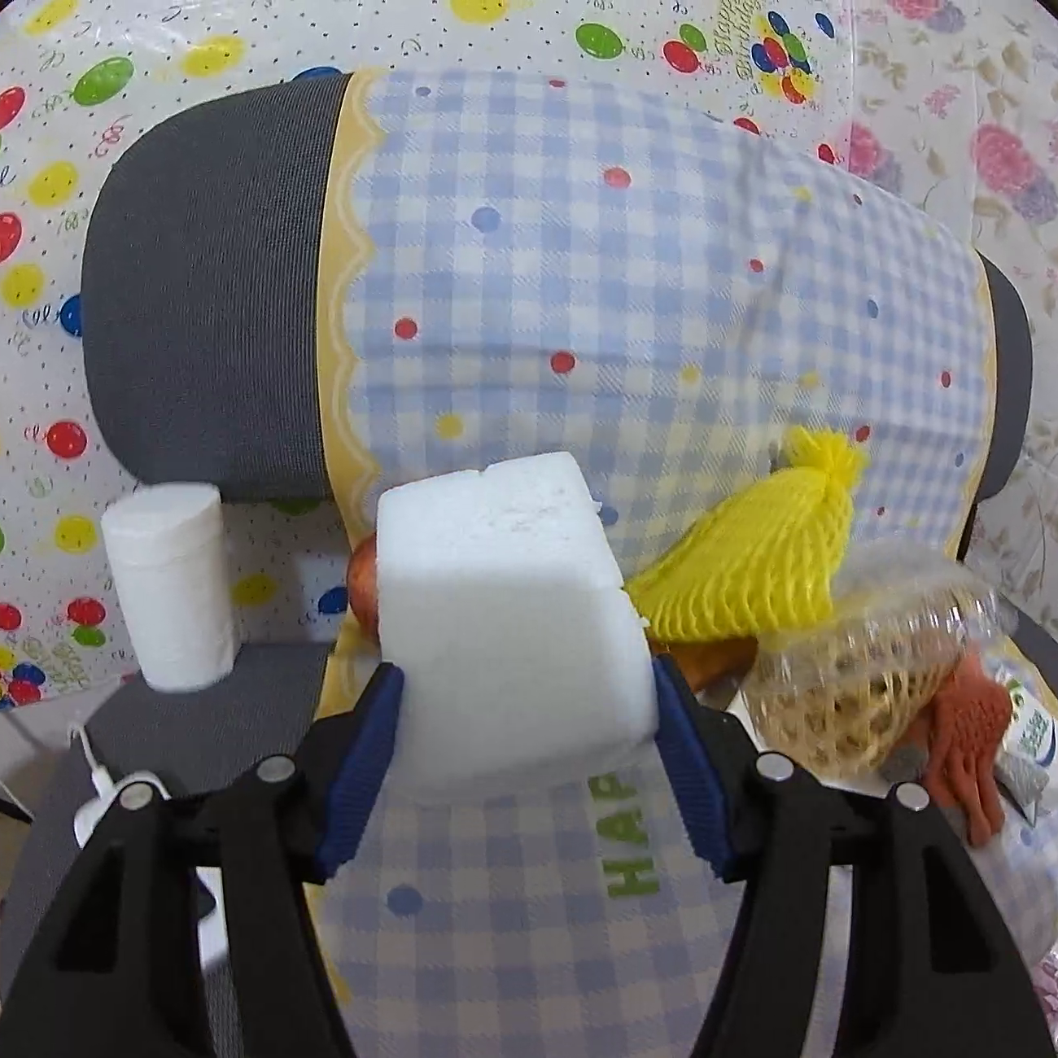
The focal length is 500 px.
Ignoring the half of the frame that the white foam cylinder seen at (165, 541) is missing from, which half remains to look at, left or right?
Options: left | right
left
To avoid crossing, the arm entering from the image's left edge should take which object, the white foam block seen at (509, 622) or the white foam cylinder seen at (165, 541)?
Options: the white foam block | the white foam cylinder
the white foam cylinder
